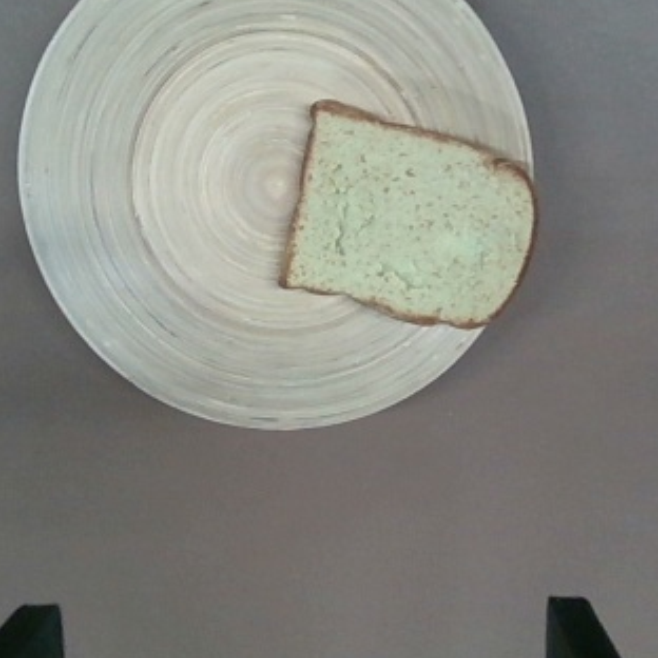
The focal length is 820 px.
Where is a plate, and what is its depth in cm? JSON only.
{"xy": [178, 81], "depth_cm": 48.7}
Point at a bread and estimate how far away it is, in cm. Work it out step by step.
Position in the image: (412, 224)
Edge pixels: (299, 191), (529, 254)
Size in pixels = √((529 − 299)² + (254 − 191)²) = 238 px
Real size ≈ 14.1 cm
Depth = focal length × real size ÷ size in pixels = 820 × 14.1 ÷ 238 = 48.6 cm
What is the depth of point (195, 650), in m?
0.601
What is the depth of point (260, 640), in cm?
59.9
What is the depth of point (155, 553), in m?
0.581
